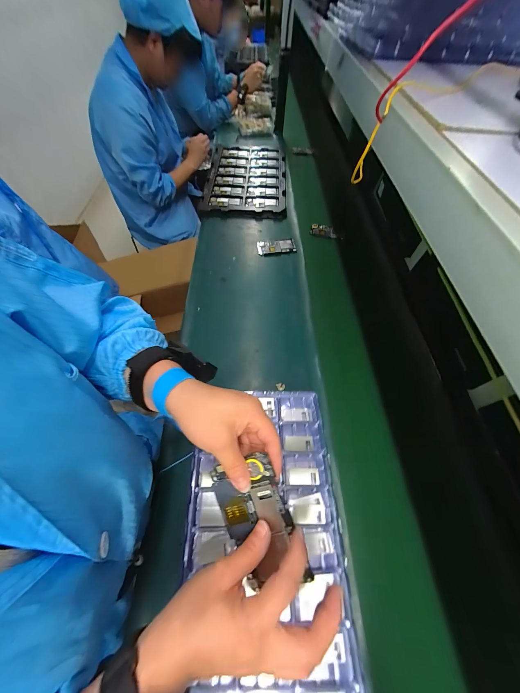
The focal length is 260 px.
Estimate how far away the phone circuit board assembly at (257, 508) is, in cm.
25.2
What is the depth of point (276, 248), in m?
0.860
